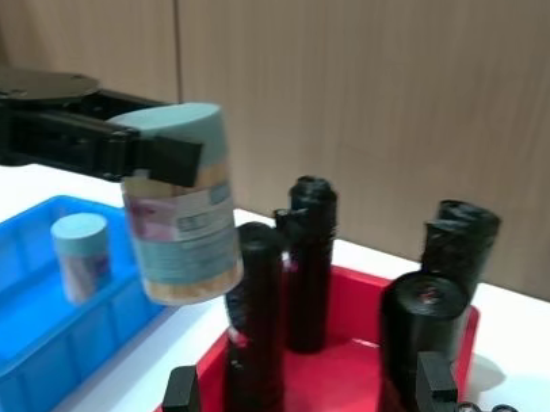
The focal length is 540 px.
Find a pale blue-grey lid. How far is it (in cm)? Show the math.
Location: (79, 233)
Edges: (52, 234), (107, 234)
Apparent size = 107 - 52 = 55 px
Real size: about 4.9 cm
Depth = focal length * real size / apparent size = 540 * 4.9 / 55 = 48.1 cm
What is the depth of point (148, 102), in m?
0.26
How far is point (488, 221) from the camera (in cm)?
38.1
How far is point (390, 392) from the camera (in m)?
0.31
